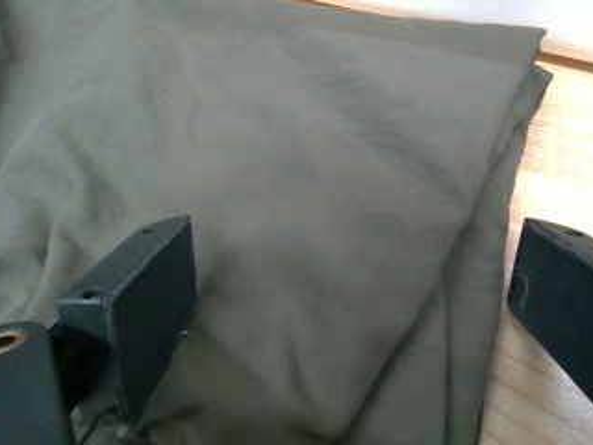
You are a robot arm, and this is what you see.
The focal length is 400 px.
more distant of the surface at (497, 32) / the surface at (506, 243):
The surface at (497, 32)
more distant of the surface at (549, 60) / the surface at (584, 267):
The surface at (549, 60)
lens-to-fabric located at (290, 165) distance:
4.9 in
